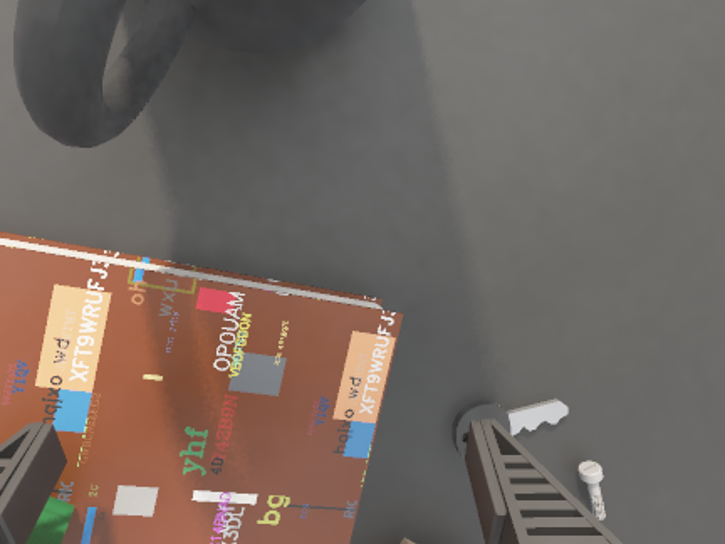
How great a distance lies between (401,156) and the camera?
16.2 centimetres

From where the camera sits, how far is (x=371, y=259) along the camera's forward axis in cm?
16.6

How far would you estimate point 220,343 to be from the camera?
0.454 ft

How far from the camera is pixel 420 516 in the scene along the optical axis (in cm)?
18.8

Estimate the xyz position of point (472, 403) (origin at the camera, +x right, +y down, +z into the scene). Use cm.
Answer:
(3.6, 4.3, 18.5)

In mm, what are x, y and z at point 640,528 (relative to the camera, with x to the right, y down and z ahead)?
(104, 96, 217)

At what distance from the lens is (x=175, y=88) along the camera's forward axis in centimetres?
14.0

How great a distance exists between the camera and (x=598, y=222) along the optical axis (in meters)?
0.187

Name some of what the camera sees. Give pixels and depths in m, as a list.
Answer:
- bolt [593,487]: 0.200 m
- key [509,418]: 0.187 m
- book [135,393]: 0.134 m

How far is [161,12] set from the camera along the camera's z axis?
0.109 meters

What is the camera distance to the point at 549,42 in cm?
17.0
